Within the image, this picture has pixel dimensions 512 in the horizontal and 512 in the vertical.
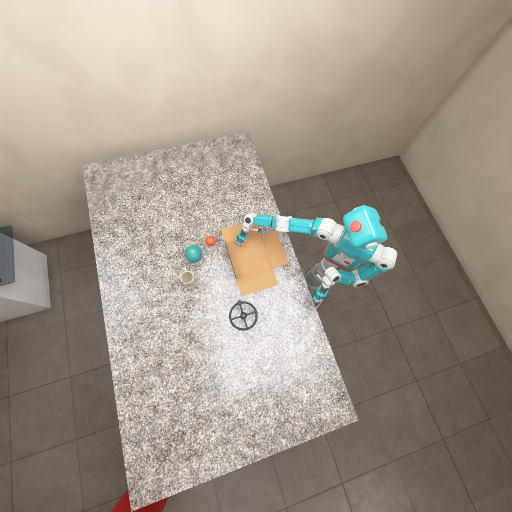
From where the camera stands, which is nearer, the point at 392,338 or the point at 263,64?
the point at 263,64

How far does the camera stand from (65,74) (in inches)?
51.40

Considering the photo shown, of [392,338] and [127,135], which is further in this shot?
[392,338]

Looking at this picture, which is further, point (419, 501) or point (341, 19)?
point (419, 501)

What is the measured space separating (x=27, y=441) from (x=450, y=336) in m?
3.529

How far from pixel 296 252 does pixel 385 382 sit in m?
1.346

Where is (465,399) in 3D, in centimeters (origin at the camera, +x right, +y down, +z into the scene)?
(176.3, 120.7, 228.1)

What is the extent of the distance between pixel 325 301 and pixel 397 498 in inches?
60.15

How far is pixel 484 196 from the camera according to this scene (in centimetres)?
229.0

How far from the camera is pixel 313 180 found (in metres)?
2.900

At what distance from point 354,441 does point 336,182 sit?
7.807 feet

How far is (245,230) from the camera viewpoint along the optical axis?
150.6cm

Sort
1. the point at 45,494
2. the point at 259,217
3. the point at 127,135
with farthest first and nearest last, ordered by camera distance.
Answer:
1. the point at 45,494
2. the point at 127,135
3. the point at 259,217

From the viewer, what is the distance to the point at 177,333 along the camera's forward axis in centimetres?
142.0

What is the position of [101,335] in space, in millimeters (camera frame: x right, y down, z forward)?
(-1293, 665, 2269)

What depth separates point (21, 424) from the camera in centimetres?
203.3

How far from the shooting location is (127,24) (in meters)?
1.200

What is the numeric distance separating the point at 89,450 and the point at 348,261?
7.546 ft

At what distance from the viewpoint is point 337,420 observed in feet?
4.376

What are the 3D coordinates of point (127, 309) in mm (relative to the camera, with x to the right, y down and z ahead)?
(-684, 285, 1444)

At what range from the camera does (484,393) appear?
7.567 feet

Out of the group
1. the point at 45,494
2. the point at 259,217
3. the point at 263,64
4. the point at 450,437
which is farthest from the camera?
the point at 450,437

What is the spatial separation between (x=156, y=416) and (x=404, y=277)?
237.6cm
